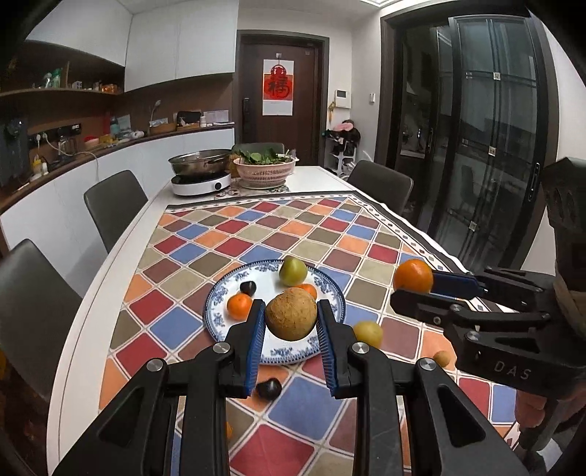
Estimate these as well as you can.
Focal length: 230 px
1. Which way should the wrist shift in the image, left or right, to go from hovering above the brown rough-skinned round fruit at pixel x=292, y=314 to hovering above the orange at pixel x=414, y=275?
right
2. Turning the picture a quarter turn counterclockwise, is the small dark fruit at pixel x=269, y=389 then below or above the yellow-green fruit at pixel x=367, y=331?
below
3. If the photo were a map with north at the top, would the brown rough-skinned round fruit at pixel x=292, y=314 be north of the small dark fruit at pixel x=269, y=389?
yes
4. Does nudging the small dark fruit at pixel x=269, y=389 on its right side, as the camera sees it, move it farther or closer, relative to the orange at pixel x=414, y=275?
farther
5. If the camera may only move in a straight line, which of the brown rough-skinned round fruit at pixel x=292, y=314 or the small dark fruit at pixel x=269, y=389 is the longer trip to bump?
the small dark fruit
